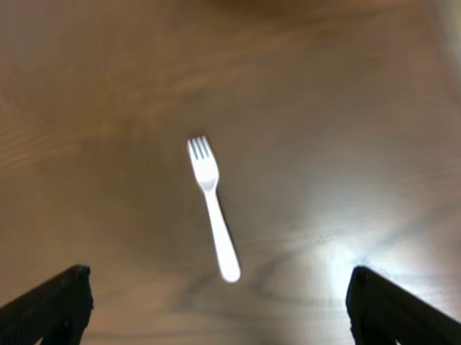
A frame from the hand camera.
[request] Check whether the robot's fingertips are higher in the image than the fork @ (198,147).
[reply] No.
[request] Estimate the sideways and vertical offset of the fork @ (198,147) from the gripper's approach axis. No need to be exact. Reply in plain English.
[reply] Go 16 millimeters left and 45 millimeters down.
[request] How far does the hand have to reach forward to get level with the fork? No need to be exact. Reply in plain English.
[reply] That'd be 228 millimeters.
